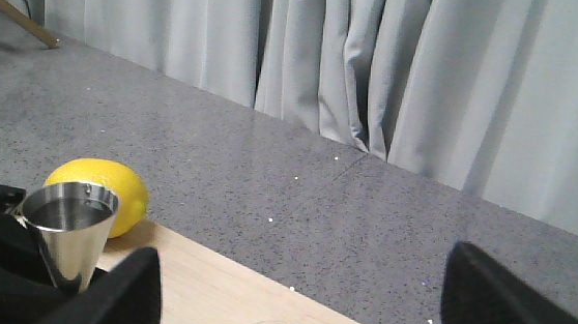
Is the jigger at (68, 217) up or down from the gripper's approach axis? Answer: Down.
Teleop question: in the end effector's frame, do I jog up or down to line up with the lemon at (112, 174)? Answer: Down.
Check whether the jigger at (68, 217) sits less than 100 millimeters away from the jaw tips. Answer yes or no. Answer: No.
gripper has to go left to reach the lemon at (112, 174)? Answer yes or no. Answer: Yes.
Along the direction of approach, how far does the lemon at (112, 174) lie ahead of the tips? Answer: Roughly 276 millimeters.
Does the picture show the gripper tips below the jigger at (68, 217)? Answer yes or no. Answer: Yes.
